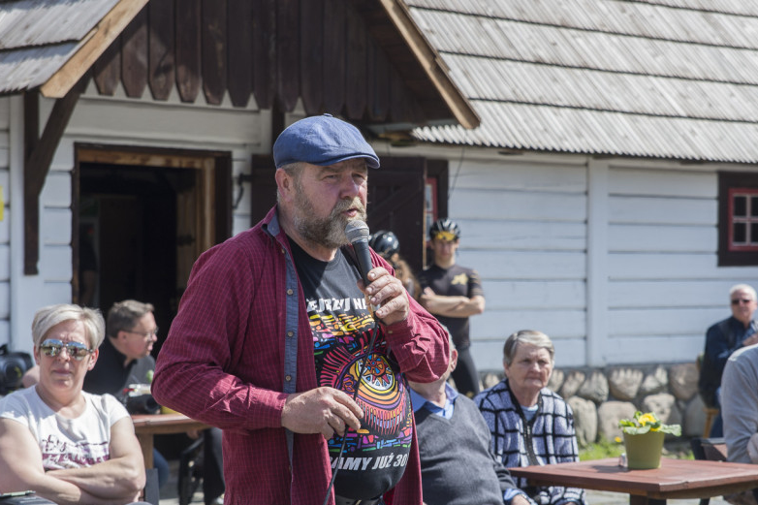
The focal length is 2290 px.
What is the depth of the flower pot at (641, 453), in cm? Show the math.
Edges: (623, 438), (665, 438)
Real span ≈ 17.6 cm
Span in pixels = 665 − 623 = 42 px
Distance from the camera = focal length × real span ÷ span in pixels = 2290 × 17.6 ÷ 42 = 959.6 cm
